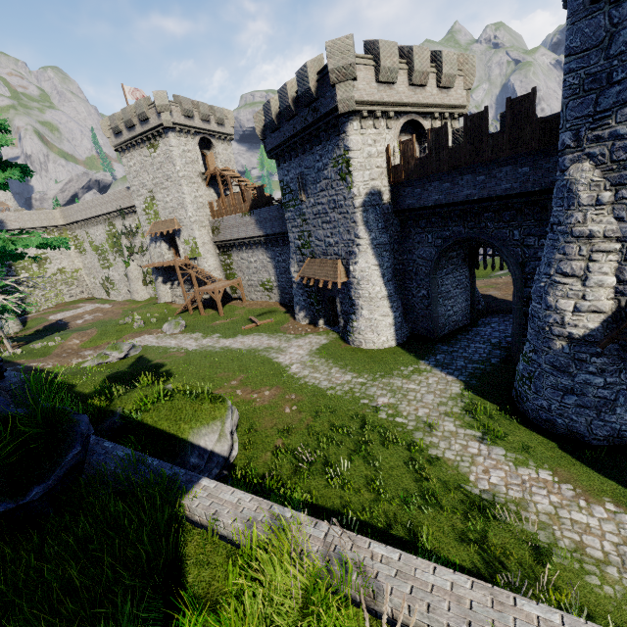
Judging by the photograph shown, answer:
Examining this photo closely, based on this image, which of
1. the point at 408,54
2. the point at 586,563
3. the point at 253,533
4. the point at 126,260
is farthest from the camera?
the point at 126,260

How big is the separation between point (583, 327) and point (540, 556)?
6.95 metres

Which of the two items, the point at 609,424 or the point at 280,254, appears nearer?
the point at 609,424

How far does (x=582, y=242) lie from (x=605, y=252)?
2.17 feet

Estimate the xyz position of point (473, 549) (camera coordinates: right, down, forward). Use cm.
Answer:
(417, 614, 816)

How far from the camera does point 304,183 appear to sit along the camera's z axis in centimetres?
2273

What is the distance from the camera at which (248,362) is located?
71.3 ft

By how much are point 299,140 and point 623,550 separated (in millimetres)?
23623

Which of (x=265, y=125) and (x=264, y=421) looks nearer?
(x=264, y=421)

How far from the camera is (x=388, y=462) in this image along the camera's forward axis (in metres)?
11.3

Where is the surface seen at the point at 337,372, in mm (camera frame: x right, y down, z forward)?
(1407, 3474, 18375)

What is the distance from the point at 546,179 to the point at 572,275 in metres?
5.01

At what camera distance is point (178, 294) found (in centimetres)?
4206

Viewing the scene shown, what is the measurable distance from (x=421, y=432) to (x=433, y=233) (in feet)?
38.0

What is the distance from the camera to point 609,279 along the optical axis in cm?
970

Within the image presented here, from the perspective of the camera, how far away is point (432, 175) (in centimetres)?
1702

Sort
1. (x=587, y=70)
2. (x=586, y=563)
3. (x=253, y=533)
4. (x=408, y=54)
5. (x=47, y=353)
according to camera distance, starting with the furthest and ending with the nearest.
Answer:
(x=47, y=353)
(x=408, y=54)
(x=587, y=70)
(x=586, y=563)
(x=253, y=533)

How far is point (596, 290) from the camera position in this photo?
9945 millimetres

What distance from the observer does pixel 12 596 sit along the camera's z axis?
138 inches

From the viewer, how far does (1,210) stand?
73.7 metres

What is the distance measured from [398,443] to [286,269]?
23079 mm

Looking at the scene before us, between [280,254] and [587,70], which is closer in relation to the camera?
[587,70]

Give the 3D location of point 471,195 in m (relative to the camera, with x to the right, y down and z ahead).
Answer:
(7.84, -5.85, 15.53)
